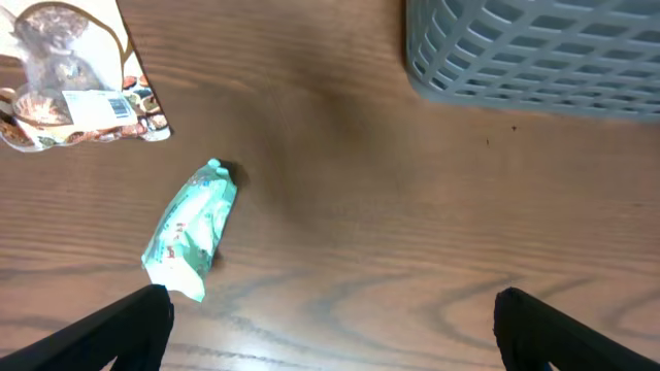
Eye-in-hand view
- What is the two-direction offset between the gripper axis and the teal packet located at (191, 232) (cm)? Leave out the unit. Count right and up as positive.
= -11.5, -8.2
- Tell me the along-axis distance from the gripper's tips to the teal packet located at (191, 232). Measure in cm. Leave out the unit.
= 15.8
